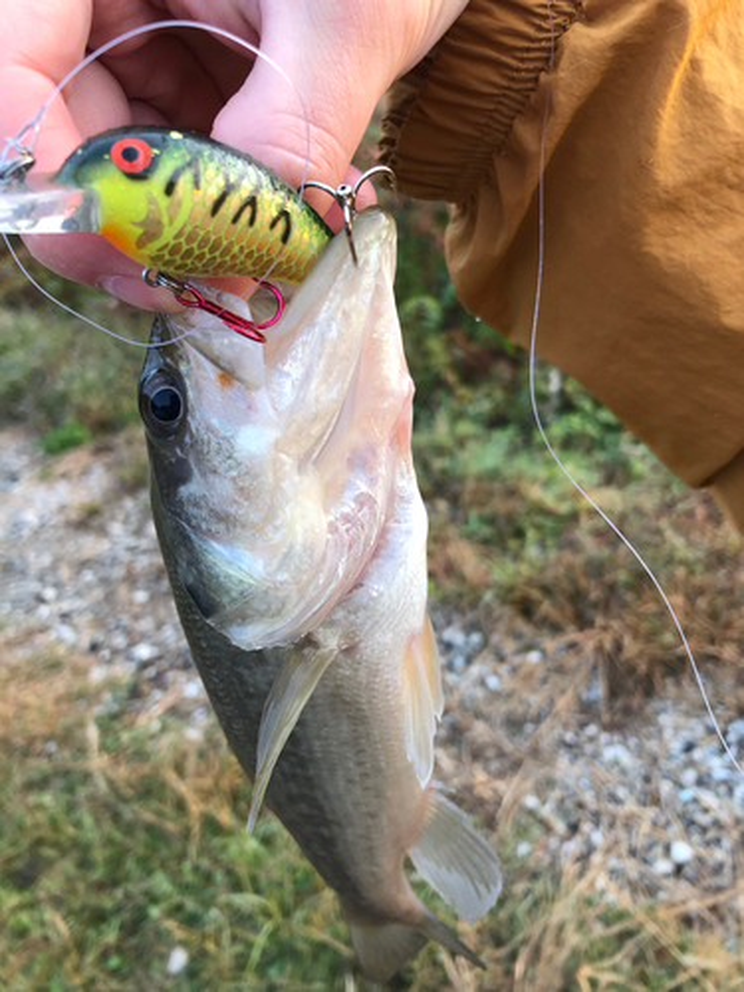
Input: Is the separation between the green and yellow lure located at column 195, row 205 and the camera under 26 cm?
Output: yep
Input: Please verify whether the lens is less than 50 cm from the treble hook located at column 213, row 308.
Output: yep
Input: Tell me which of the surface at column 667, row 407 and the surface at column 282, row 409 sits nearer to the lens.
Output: surface at column 282, row 409
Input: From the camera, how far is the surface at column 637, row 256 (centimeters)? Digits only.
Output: 24.0
